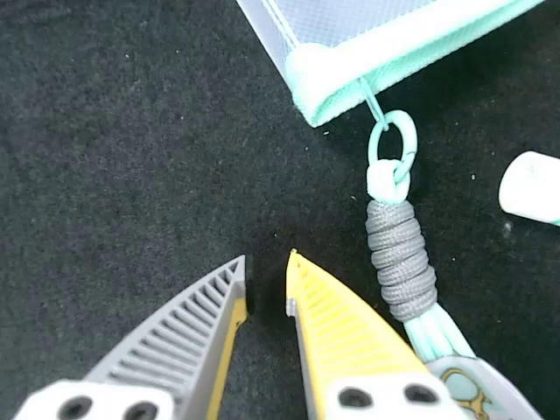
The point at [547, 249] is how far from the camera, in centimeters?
Roughly 13.4 centimeters
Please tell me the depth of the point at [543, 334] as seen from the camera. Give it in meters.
Roughly 0.132 meters
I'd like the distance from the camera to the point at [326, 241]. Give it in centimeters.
Roughly 13.5 centimeters
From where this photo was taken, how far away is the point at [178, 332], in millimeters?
Roughly 91 millimeters
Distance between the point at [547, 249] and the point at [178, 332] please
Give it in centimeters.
Roughly 12.3 centimeters
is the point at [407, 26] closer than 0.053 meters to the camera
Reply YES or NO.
NO
